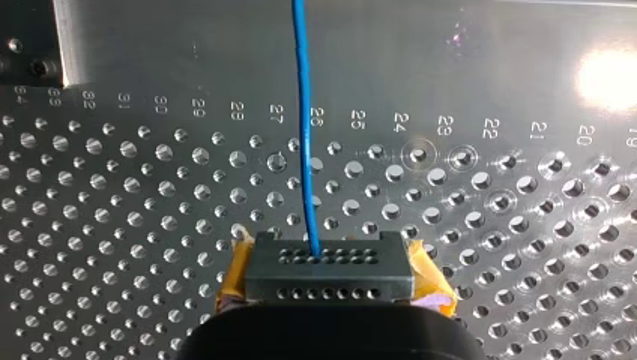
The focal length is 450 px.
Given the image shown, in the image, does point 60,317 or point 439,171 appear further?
point 60,317

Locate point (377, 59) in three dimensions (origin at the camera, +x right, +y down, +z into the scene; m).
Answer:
(0.026, -0.060, 0.204)

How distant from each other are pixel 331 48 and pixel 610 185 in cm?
14.0

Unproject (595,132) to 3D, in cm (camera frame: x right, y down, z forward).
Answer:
(12.0, -2.6, 19.8)

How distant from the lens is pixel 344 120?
0.216 m

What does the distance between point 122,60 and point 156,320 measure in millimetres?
151

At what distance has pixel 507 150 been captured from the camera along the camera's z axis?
8.16 inches

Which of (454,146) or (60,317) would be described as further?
(60,317)

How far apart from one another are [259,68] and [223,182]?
62mm

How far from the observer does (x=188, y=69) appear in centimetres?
22.1

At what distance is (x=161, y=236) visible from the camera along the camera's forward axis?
0.835ft

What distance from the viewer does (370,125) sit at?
214mm

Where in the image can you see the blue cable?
(304, 135)

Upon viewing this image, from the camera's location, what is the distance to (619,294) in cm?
22.0

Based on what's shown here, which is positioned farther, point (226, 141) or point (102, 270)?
point (102, 270)

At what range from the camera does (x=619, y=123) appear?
0.195m

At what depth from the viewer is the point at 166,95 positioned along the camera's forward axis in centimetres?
22.7

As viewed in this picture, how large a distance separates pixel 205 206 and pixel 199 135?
0.126 ft
